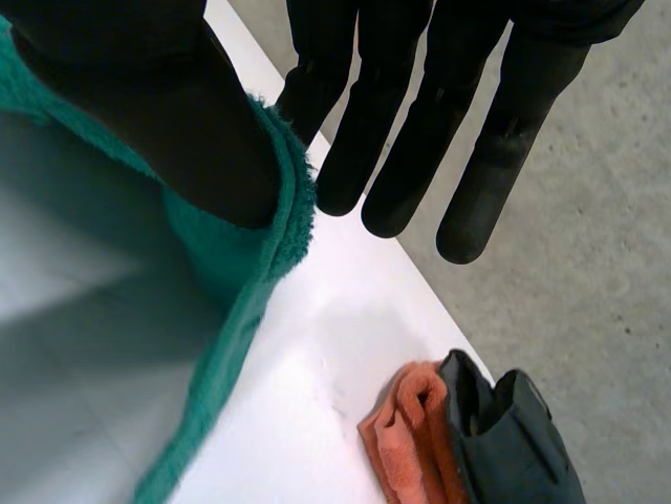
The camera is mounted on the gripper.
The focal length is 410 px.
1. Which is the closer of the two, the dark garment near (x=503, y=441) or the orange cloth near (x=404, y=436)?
The dark garment.
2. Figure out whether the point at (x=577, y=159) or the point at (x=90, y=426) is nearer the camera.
The point at (x=90, y=426).
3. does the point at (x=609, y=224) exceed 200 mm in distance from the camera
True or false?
True.
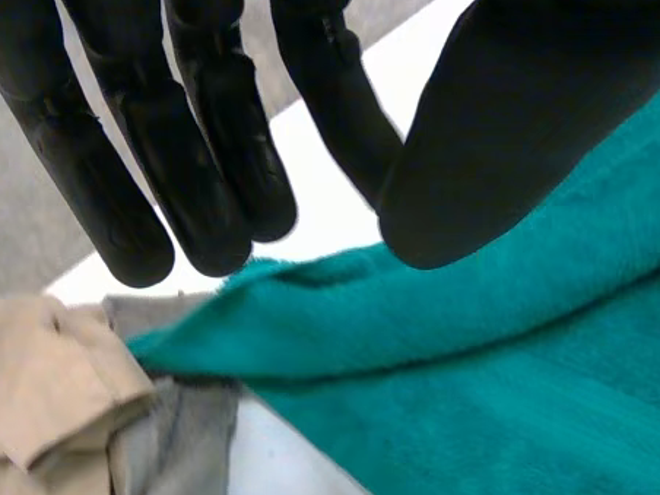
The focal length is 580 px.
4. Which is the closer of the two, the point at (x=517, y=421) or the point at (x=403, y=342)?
The point at (x=517, y=421).
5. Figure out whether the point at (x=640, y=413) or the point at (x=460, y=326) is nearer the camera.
The point at (x=640, y=413).
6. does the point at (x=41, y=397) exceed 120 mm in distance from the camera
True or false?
True.
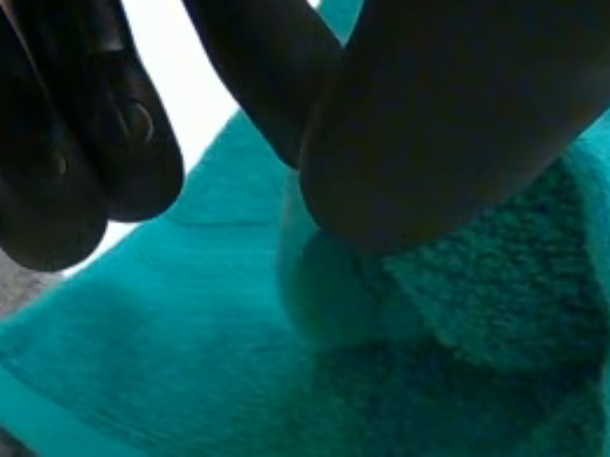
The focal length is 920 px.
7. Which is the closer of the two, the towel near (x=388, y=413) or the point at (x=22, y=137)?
The point at (x=22, y=137).
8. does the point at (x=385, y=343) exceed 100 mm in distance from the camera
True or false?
True.
